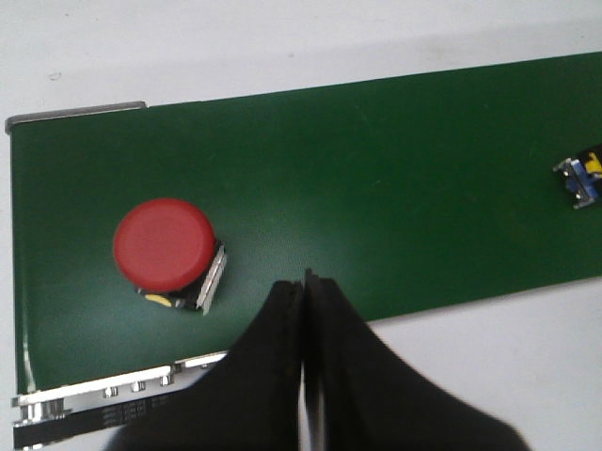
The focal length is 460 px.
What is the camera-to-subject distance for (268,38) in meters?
0.378

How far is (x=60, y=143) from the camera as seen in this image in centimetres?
26.4

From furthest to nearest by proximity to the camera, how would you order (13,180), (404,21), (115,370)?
(404,21) > (13,180) > (115,370)

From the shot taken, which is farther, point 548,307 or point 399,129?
point 548,307

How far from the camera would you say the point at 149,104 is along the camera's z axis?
35.1 cm

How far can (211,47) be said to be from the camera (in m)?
0.370

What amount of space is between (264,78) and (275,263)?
173mm

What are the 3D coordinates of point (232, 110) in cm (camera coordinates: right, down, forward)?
(-4.2, -5.7, 28.0)

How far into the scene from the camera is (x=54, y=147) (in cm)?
26.3

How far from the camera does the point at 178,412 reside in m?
0.062

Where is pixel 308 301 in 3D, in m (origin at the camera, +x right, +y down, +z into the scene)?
(0.002, 0.024, 0.117)

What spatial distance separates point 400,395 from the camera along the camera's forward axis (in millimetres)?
68

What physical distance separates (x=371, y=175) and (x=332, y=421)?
21.5 centimetres

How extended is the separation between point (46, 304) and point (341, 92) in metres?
0.206

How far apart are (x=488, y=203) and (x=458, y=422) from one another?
0.789 feet

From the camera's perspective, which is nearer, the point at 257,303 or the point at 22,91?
the point at 257,303

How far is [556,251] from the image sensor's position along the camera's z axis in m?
0.276

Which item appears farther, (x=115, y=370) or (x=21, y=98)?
(x=21, y=98)

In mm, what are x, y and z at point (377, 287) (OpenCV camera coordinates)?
(43, 46, 260)

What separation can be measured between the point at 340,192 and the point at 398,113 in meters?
0.065

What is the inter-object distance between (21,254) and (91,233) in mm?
36

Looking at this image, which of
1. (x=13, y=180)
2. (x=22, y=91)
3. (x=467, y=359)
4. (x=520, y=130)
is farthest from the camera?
(x=22, y=91)

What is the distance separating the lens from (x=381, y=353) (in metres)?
0.081
